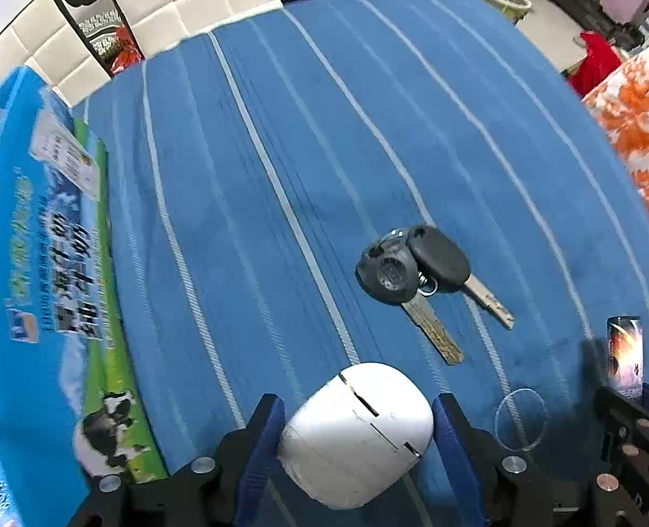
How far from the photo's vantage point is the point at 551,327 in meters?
0.151

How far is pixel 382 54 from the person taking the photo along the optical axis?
0.213 metres

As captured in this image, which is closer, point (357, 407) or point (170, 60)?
point (357, 407)

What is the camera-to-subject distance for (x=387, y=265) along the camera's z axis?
0.538 ft

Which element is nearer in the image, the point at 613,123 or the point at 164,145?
the point at 164,145

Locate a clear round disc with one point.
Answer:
(520,421)

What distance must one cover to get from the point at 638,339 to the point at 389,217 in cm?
15.2

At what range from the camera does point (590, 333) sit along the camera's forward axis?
0.484 feet

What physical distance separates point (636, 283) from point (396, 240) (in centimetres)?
17.5

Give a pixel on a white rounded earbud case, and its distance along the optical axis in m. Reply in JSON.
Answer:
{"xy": [356, 434], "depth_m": 0.092}

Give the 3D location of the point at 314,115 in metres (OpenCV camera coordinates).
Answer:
(-0.008, -0.095, 0.199)

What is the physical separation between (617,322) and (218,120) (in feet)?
0.875

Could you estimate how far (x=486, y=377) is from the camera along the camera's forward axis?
0.148m

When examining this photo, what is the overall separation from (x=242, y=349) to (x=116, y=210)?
13.3 centimetres

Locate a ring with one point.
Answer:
[419, 274]

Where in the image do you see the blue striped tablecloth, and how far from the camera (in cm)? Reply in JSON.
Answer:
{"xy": [300, 161], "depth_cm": 18.9}

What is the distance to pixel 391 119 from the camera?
194 millimetres

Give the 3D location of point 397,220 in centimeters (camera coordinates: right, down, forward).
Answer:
(3.9, -2.4, 17.5)

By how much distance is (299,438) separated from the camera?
0.096m

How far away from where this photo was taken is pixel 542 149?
7.21 inches

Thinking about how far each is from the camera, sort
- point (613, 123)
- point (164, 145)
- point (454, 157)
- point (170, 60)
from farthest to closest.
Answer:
point (613, 123), point (170, 60), point (164, 145), point (454, 157)
